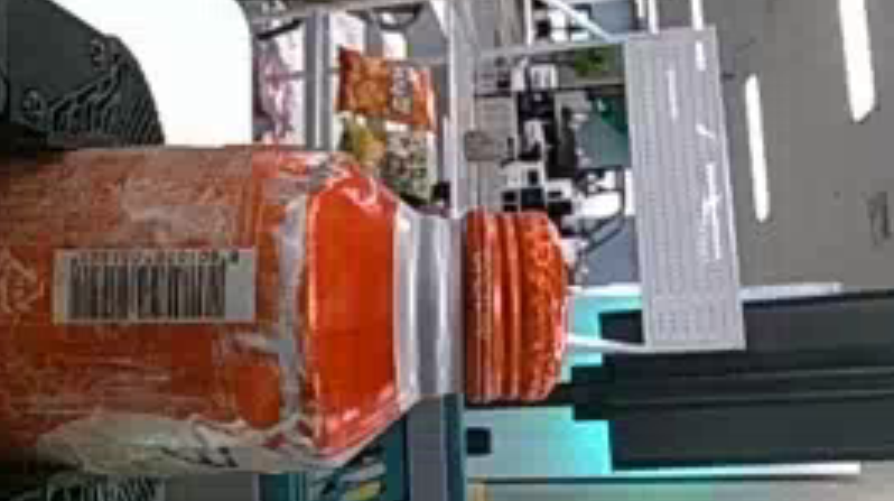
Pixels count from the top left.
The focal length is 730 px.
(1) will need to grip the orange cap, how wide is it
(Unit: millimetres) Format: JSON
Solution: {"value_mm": 19}
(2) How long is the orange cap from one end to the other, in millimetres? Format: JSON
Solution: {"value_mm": 37}
